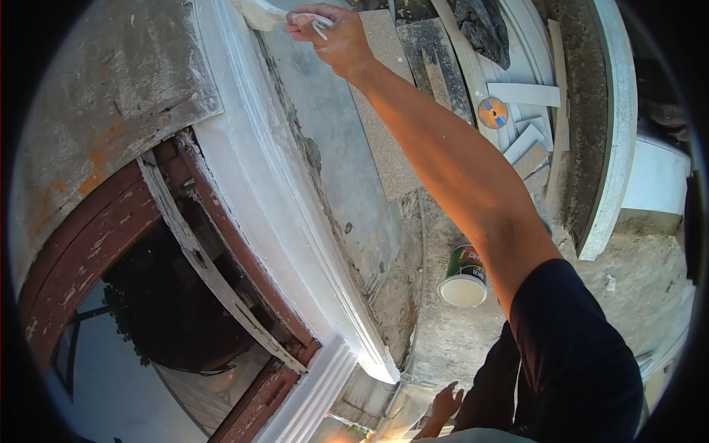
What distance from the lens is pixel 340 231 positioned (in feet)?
1.745

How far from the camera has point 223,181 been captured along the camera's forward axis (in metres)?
0.335

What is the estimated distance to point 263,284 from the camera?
0.430 metres

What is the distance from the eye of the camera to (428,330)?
1.397 m

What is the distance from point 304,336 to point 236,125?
0.510 m

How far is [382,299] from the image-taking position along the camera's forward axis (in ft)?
2.431

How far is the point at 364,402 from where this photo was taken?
5.415 ft

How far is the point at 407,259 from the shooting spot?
0.927 m

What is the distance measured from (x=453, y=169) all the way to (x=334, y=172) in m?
0.349

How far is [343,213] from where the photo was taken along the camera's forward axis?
0.537m

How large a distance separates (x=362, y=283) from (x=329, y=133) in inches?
16.07

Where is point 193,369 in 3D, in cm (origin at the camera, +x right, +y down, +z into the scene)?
(-63.1, 54.9, 58.8)

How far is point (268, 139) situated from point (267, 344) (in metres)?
0.404

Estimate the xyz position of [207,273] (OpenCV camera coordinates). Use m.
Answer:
(-0.242, 0.073, 0.309)

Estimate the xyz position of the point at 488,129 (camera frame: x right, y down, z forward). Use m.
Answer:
(0.389, -0.291, 0.533)

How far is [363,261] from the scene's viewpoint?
0.627m

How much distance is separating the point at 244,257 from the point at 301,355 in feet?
1.051
